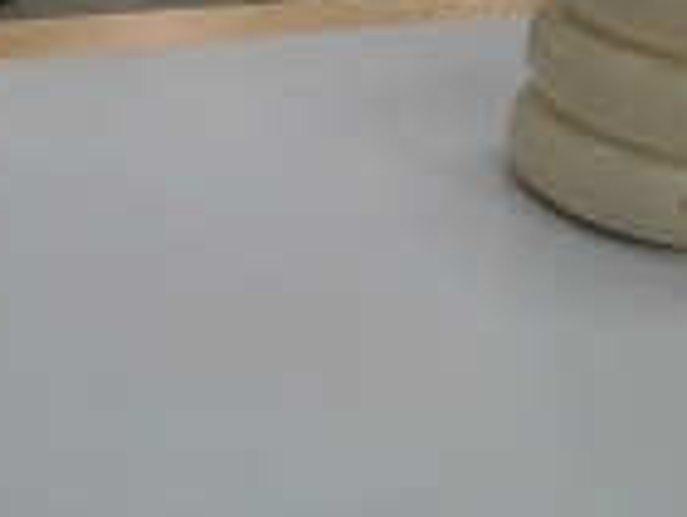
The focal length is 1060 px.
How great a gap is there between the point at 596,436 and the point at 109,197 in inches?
6.60

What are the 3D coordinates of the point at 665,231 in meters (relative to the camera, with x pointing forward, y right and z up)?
(0.363, 0.102, 0.010)

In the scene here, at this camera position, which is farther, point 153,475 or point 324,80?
point 324,80

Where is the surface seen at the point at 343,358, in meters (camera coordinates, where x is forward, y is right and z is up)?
(0.293, -0.001, -0.027)

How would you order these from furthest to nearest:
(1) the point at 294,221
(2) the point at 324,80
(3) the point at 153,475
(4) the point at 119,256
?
(2) the point at 324,80, (1) the point at 294,221, (4) the point at 119,256, (3) the point at 153,475

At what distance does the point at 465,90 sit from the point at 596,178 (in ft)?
0.39

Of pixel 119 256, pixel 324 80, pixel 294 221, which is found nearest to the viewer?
pixel 119 256

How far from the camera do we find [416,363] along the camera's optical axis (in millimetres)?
297

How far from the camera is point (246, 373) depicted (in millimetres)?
281

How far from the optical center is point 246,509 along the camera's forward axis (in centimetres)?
24.0

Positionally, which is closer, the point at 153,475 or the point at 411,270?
the point at 153,475

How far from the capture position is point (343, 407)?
0.906 ft

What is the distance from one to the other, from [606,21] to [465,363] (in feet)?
0.40

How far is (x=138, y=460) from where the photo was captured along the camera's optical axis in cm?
24.8

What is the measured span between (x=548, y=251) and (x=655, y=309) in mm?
39

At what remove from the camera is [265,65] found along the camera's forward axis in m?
0.46

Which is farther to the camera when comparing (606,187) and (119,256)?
(606,187)

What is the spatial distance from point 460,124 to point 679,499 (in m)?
0.20

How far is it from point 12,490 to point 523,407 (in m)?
0.13

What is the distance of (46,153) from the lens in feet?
1.20

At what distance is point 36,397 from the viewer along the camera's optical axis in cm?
25.9

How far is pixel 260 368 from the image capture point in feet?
0.93

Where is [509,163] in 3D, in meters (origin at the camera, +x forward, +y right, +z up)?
(0.413, 0.061, 0.037)
